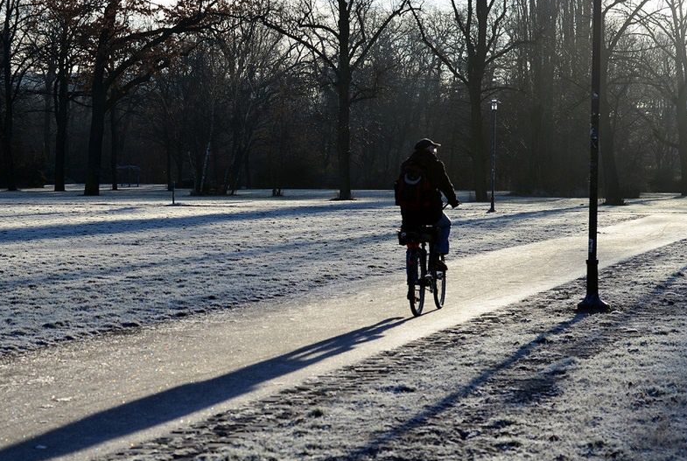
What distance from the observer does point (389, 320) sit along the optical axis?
11497 millimetres

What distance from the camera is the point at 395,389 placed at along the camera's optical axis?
7.69 meters

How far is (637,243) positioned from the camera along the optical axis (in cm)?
2375

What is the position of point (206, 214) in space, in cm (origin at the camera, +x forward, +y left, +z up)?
(3337, 413, 48)

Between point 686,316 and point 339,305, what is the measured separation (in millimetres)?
3707

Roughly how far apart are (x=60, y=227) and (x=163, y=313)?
558 inches

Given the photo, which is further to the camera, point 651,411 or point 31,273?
point 31,273

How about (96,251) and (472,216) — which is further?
(472,216)

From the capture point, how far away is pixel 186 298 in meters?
12.9

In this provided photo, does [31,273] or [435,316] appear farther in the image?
[31,273]

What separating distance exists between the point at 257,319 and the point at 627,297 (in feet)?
15.6

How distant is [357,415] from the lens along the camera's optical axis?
22.4ft

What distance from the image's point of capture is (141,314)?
11.6 m

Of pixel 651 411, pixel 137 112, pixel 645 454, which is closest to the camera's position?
pixel 645 454

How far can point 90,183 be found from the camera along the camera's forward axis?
162 ft

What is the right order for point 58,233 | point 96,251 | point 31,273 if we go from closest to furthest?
1. point 31,273
2. point 96,251
3. point 58,233

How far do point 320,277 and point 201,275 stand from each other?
1.68 m

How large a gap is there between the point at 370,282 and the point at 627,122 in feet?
172

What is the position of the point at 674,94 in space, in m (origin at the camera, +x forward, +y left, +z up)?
(67.43, -19.48, 8.03)

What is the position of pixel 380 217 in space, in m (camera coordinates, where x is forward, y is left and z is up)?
(32.82, -1.07, 0.38)

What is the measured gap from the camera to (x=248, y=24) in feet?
188

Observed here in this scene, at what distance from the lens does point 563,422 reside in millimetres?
6646

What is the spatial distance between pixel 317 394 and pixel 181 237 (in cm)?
1579
